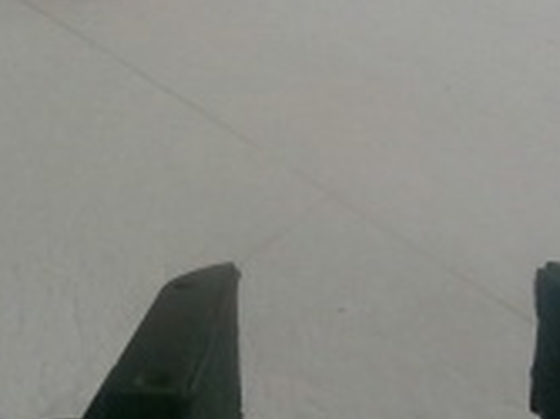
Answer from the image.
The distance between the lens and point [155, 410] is 2.8 inches.
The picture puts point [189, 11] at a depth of 9.6 inches.
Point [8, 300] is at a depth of 6.2 inches.
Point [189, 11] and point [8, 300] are 4.8 inches apart.
